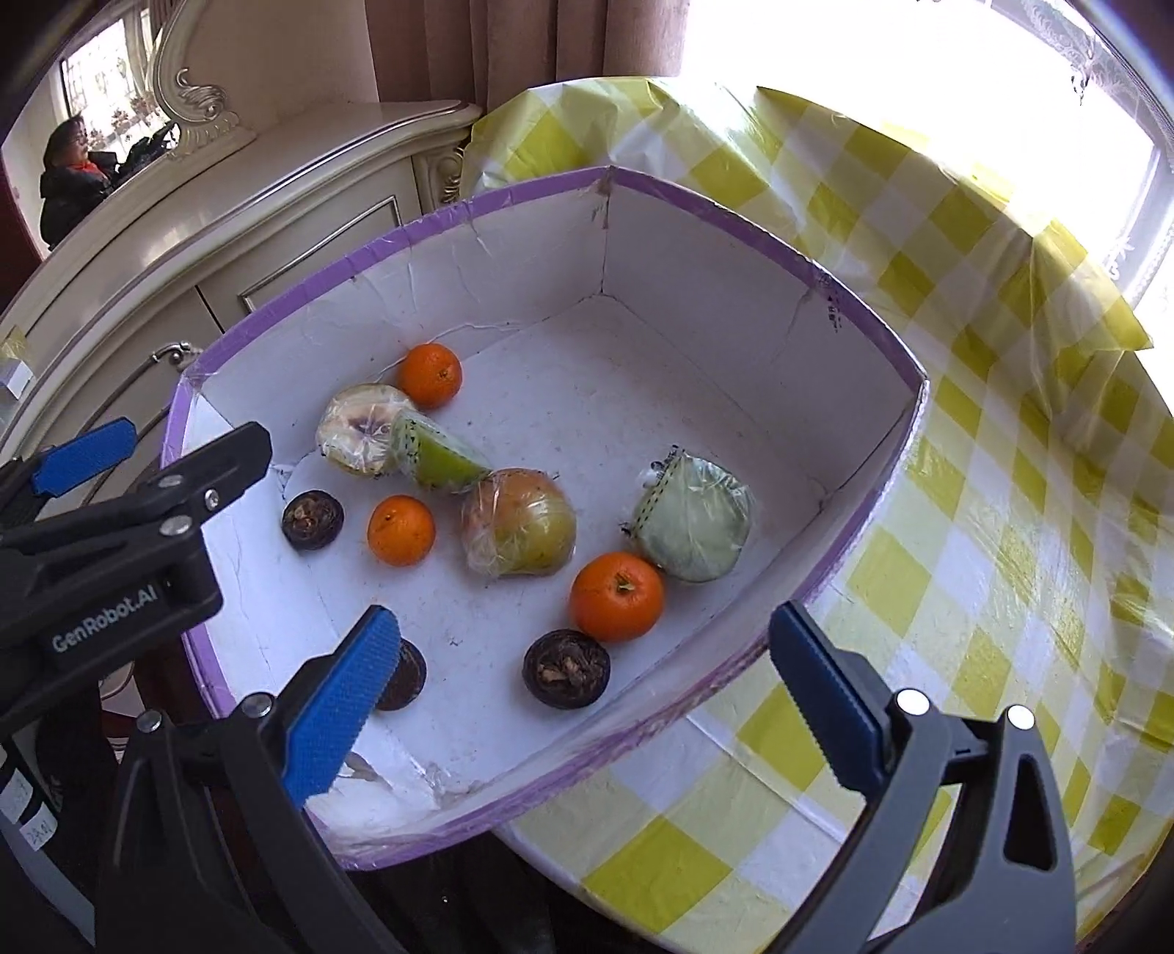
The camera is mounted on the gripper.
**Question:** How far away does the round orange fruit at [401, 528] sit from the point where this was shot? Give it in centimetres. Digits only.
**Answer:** 22.1

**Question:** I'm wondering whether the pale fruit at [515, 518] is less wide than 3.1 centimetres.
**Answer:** No

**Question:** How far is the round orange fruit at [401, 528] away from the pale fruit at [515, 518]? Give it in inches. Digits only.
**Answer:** 2.4

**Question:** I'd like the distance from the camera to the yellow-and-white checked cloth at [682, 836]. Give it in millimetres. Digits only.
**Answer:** 175

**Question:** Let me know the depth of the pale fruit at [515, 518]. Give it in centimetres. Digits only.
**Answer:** 22.4

